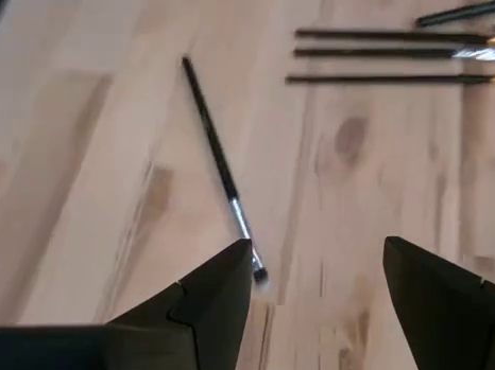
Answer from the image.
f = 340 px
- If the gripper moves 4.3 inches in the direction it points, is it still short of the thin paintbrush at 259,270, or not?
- no
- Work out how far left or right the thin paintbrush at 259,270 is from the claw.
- That's 1.1 inches to the left.
